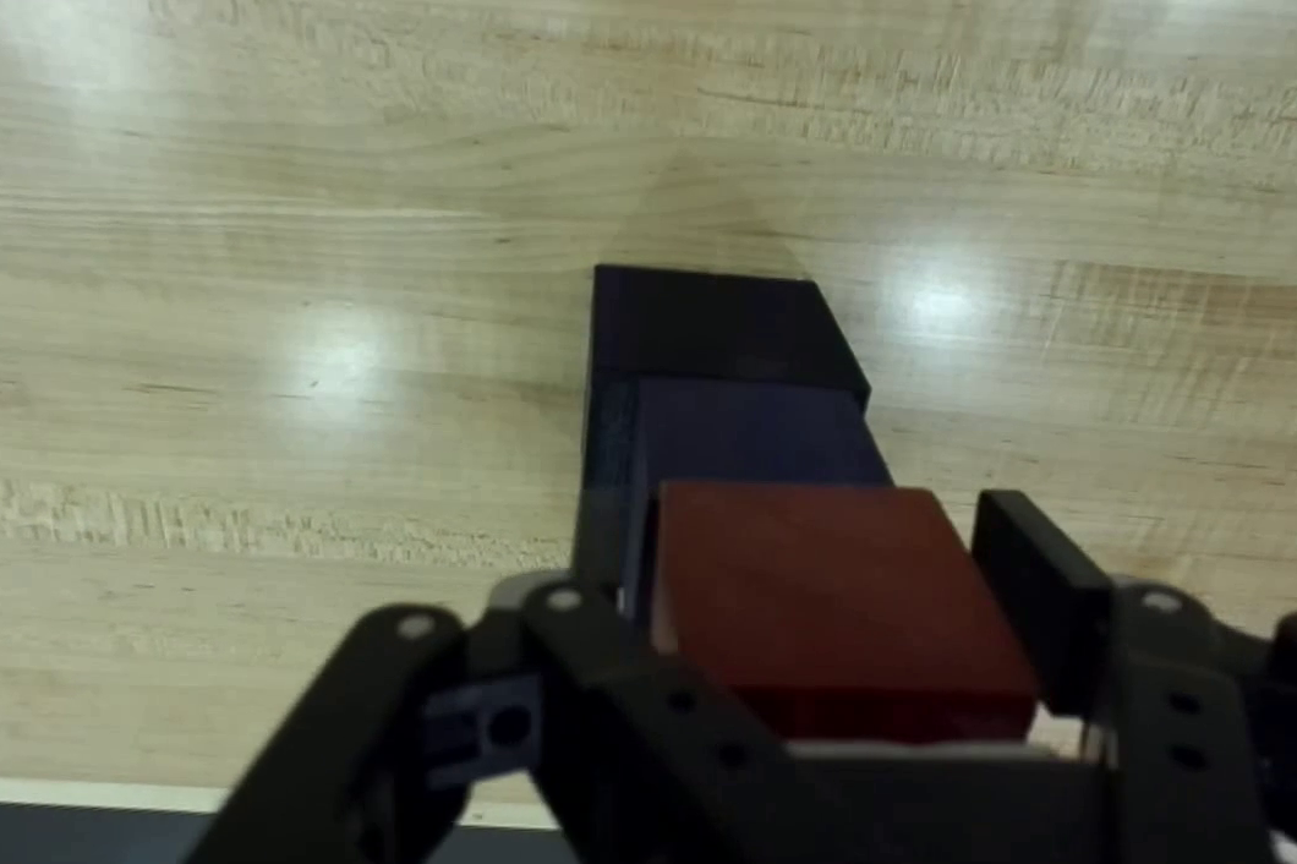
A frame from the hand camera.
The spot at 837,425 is 0.08 m above the table.
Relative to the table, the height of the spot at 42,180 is 0.00 m.
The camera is 0.25 m above the table.
